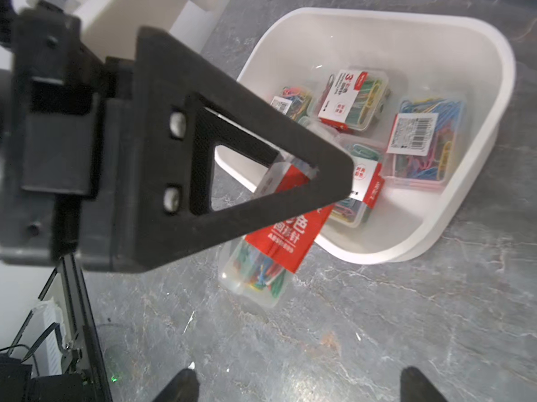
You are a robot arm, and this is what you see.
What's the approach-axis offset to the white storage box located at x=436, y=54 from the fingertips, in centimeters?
17.9 centimeters
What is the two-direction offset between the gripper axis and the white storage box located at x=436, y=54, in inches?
3.8 inches to the right, then 3.2 inches up
